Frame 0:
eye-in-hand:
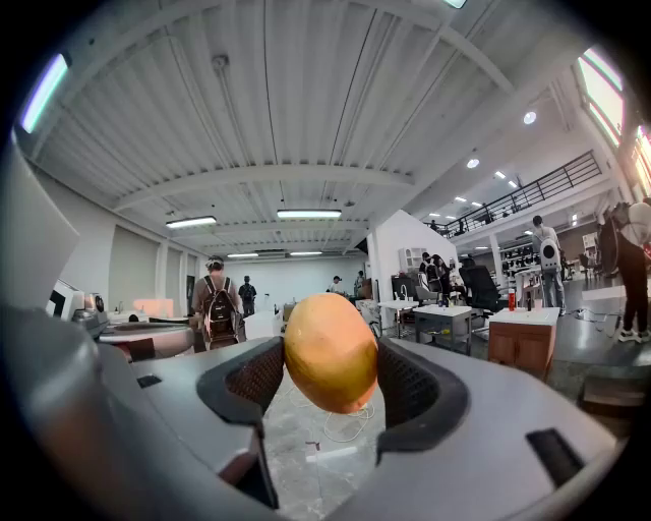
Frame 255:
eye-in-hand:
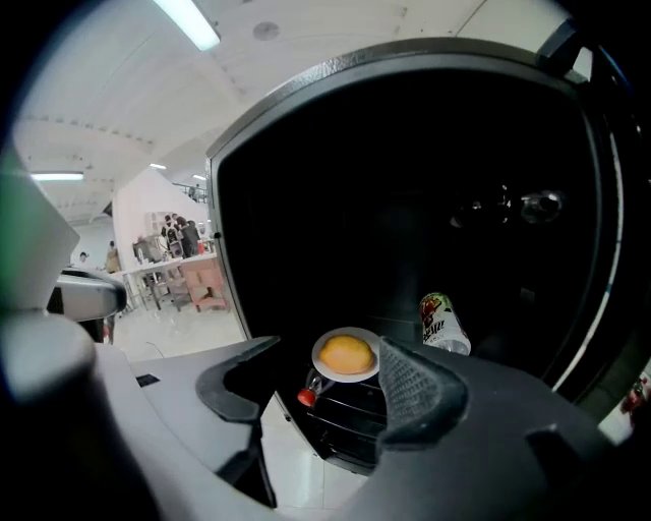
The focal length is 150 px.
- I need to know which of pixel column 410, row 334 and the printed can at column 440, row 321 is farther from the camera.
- pixel column 410, row 334
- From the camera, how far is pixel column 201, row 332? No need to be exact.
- ~156 cm
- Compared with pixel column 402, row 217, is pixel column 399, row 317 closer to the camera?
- no
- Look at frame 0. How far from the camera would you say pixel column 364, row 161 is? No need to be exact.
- ~200 cm
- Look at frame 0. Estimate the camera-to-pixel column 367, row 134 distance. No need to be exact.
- ~153 cm
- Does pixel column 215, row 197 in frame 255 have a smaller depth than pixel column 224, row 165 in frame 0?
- yes
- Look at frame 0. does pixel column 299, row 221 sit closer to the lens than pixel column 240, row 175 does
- no
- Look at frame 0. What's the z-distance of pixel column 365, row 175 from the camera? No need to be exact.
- ~214 cm
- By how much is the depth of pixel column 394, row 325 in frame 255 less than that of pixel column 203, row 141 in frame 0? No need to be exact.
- 87 cm
